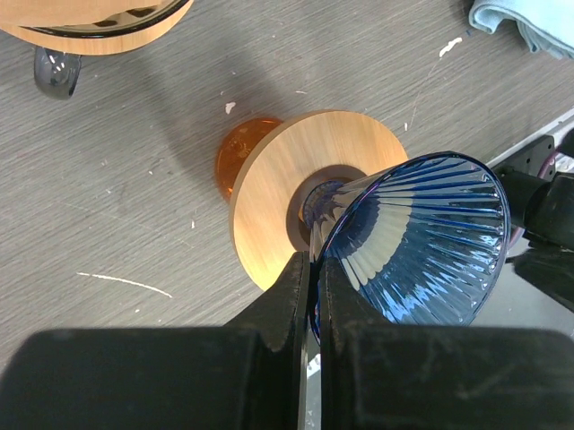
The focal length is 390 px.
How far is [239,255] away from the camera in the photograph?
21.6cm

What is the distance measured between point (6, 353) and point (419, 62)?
0.448m

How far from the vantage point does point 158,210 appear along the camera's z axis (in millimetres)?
333

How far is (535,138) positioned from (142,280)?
49.3cm

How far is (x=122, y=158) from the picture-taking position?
309 mm

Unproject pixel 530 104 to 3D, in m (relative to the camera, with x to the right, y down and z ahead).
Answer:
(0.300, -0.137, 0.453)

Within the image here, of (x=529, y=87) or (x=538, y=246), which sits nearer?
(x=538, y=246)

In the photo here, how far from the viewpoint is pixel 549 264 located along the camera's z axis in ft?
0.395

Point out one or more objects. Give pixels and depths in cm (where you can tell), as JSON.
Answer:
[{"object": "wooden dripper ring", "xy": [296, 169]}, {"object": "blue ribbed cone", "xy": [421, 243], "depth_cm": 18.2}]

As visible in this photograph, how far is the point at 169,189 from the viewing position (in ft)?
1.084

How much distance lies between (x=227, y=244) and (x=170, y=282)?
6.1 cm

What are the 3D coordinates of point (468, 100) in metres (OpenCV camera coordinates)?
(0.202, -0.127, 0.415)

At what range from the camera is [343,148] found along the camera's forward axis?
216 mm

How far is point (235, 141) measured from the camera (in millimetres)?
329

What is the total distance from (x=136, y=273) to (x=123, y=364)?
335mm

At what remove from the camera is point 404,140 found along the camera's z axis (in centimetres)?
40.2

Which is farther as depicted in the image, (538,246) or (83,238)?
(538,246)

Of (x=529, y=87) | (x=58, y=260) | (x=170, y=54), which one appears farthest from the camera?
(x=529, y=87)
